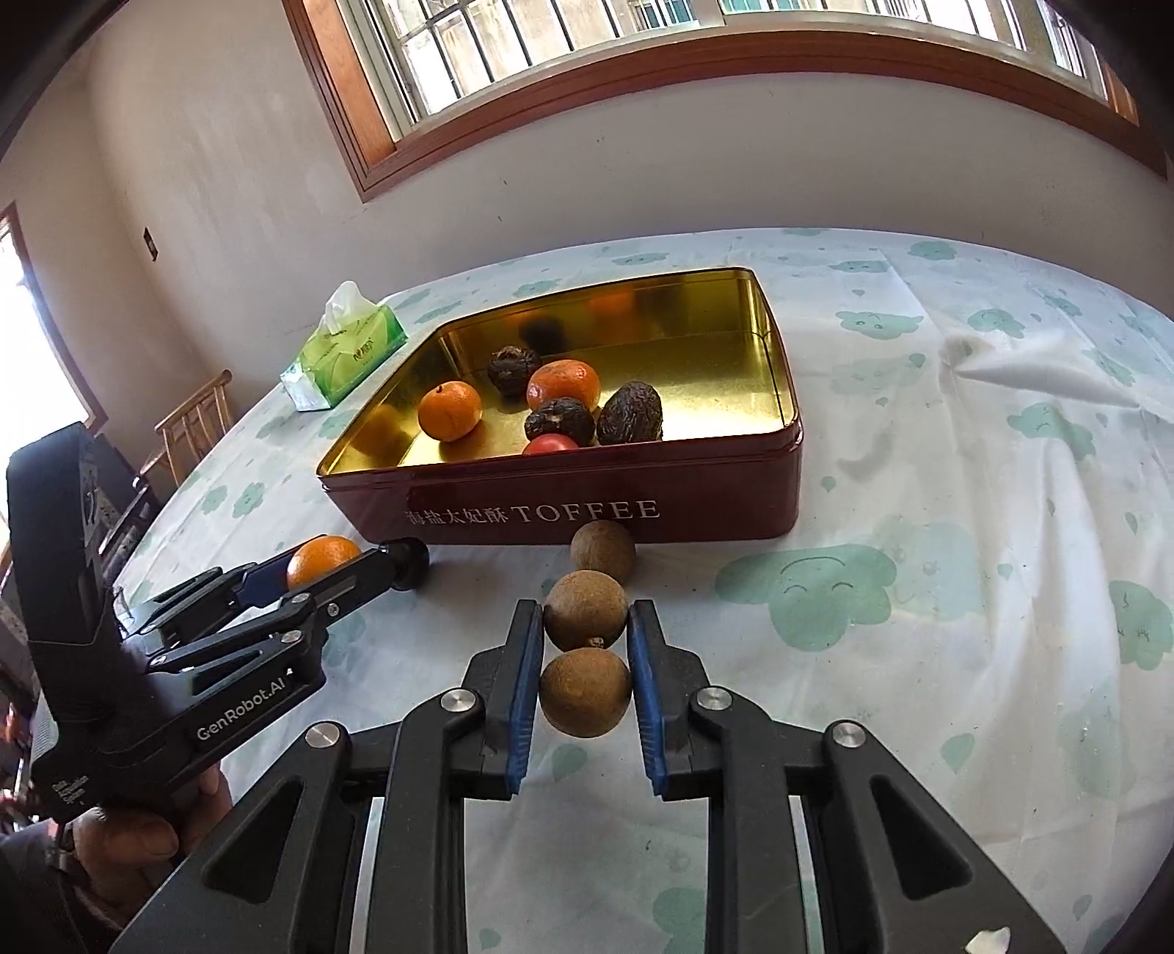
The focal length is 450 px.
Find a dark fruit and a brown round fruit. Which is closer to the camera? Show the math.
Dark fruit: pixel (633, 415), depth ~ 20.7 cm
Brown round fruit: pixel (601, 544), depth ~ 16.7 cm
Compare the depths: 16.7 < 20.7
Closer to the camera: brown round fruit
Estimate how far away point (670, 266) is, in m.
0.423
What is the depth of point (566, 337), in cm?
31.6
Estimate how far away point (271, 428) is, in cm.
46.4
